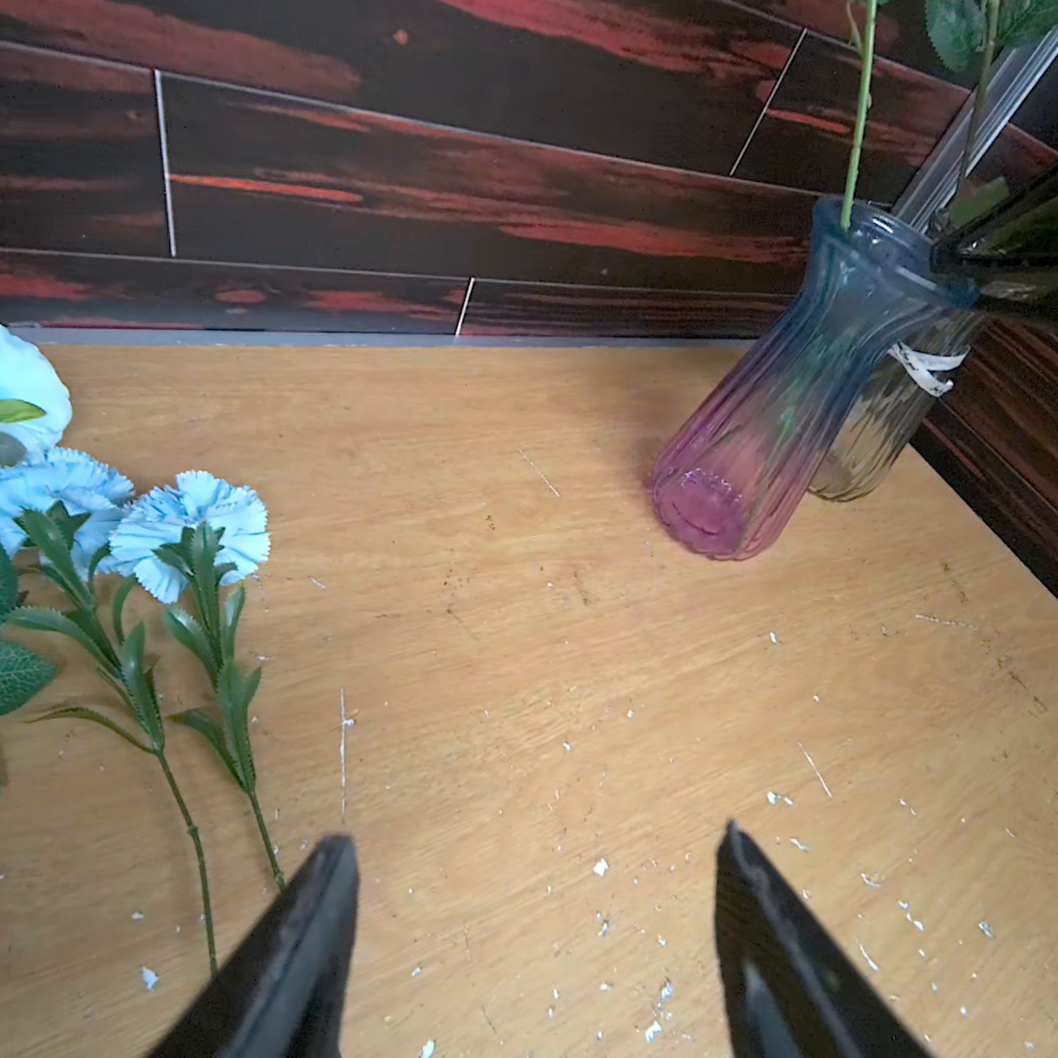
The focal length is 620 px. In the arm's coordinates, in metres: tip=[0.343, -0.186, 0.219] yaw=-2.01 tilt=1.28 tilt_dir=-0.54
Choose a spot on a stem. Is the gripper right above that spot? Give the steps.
Stem: pixel (157, 750)
Spot straight below the gripper: (351, 1056)
Offset right in the picture ≈ -0.102 m
Offset up in the picture ≈ 0.093 m
Picture right, in the arm's axes = (cos(yaw), sin(yaw)) = (cos(-2.01), sin(-2.01)) = (-0.425, -0.905)
Picture up, in the arm's axes = (-sin(yaw), cos(yaw)) = (0.905, -0.425)
Move = offset right × picture right + offset up × picture up = -0.102 × (-0.425, -0.905) + 0.093 × (0.905, -0.425) = (0.128, 0.053) m
Target = tip + move = (0.343, -0.186) + (0.128, 0.053) = (0.471, -0.133) m
Distance to move = √(0.128² + 0.053²) = 0.139 m
Lined up (within 0.02 m)? 0.139 ≥ 0.02, so no
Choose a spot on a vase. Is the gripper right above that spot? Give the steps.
Vase: pixel (738, 463)
Spot straight below the gripper: (351, 1056)
Offset right in the picture ≈ 0.195 m
Offset up in the picture ≈ 0.290 m
Picture right, in the arm's axes = (cos(yaw), sin(yaw)) = (cos(-2.01), sin(-2.01)) = (-0.425, -0.905)
Picture up, in the arm's axes = (-sin(yaw), cos(yaw)) = (0.905, -0.425)
Move = offset right × picture right + offset up × picture up = 0.195 × (-0.425, -0.905) + 0.290 × (0.905, -0.425) = (0.180, -0.300) m
Target = tip + move = (0.343, -0.186) + (0.180, -0.300) = (0.523, -0.486) m
Distance to move = √(0.180² + (-0.300)²) = 0.350 m
Lined up (within 0.02 m)? 0.350 ≥ 0.02, so no
